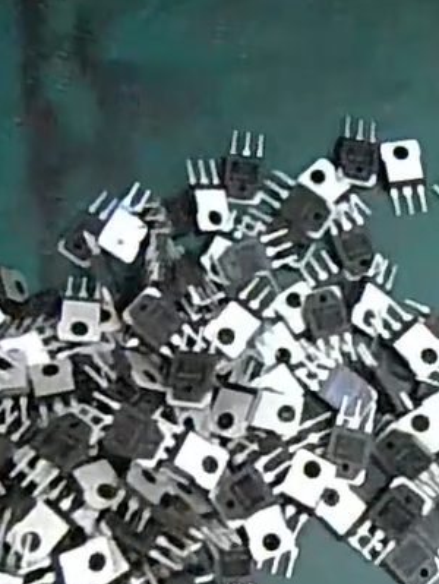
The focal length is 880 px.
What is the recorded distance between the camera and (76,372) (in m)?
0.317

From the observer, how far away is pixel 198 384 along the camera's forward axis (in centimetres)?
30.9

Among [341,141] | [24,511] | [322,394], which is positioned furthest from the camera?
[341,141]

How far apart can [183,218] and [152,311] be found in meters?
0.046

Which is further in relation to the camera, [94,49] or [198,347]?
[94,49]

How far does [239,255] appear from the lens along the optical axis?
0.342 m

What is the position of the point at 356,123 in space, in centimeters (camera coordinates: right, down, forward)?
(5.7, -7.0, 36.9)

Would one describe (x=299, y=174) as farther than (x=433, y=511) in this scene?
Yes

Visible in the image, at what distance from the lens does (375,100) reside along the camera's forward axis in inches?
14.76

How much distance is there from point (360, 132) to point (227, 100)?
5.7 cm

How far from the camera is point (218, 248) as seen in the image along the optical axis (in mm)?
343

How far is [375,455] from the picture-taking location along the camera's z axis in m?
0.322

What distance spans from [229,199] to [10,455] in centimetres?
13.3

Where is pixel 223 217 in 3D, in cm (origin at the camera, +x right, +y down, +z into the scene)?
(0.1, -3.0, 35.1)

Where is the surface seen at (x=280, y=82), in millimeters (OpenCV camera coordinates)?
(26, -89, 376)

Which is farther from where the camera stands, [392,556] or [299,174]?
[299,174]

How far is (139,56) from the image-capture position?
37.9 cm

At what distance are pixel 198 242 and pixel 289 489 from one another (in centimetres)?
10.0

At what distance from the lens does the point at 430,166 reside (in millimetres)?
363

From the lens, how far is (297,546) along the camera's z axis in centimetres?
31.8

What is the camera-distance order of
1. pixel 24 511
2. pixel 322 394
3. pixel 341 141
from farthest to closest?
pixel 341 141, pixel 322 394, pixel 24 511

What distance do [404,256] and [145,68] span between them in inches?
5.33

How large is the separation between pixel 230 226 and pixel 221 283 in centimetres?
2.9
